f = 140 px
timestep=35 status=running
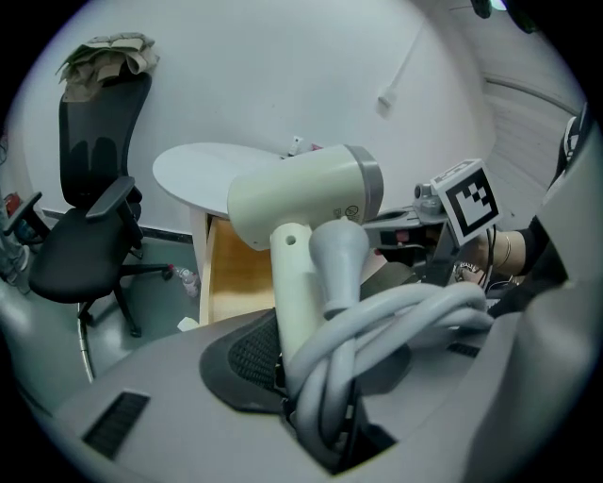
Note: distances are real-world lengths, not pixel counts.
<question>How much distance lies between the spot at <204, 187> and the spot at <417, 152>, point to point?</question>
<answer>128.9 centimetres</answer>
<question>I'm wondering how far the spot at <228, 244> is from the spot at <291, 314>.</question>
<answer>37.6 centimetres</answer>
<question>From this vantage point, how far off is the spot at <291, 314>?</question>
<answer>8.9 centimetres</answer>
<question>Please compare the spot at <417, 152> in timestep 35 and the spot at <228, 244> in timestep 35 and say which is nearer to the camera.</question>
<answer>The spot at <228, 244> in timestep 35</answer>
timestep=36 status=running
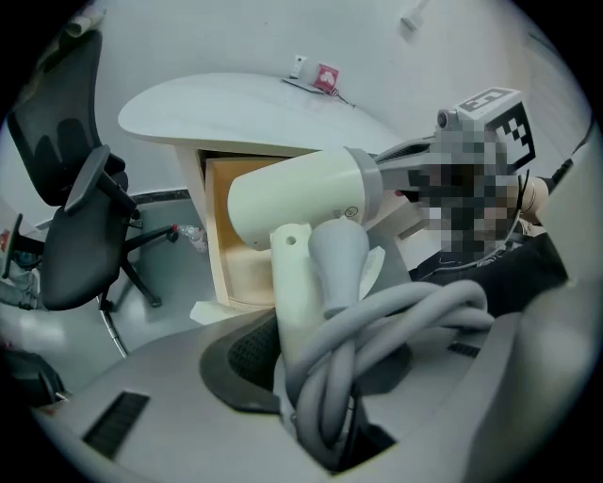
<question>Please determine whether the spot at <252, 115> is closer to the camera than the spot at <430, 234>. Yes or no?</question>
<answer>Yes</answer>
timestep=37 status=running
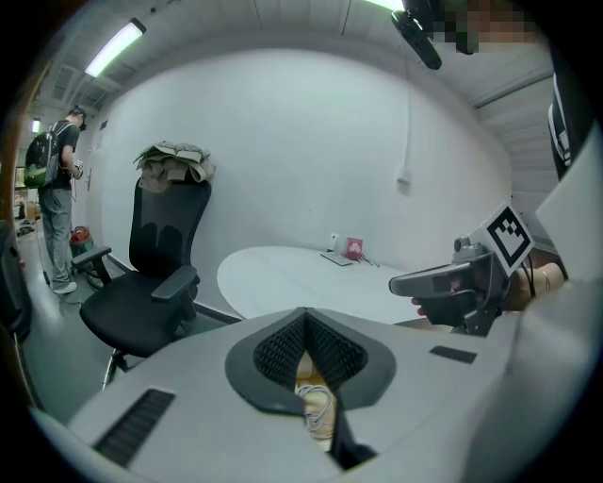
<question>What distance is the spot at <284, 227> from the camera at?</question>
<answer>79.5 centimetres</answer>
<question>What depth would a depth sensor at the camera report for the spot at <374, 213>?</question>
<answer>78.0 centimetres</answer>
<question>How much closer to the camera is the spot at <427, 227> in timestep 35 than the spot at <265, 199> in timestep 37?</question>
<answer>63.2 centimetres</answer>
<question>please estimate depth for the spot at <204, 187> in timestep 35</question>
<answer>20.4 centimetres</answer>
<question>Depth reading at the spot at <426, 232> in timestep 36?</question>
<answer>167.3 centimetres</answer>
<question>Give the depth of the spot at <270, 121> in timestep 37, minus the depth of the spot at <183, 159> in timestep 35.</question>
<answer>42.6 centimetres</answer>
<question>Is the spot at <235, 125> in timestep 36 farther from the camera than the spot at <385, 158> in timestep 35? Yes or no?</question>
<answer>No</answer>
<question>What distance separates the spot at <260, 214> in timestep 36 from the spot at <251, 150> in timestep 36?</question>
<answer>6.5 centimetres</answer>
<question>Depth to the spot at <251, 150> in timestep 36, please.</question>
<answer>11.5 centimetres</answer>
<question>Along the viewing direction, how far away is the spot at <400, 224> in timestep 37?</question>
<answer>78.9 centimetres</answer>
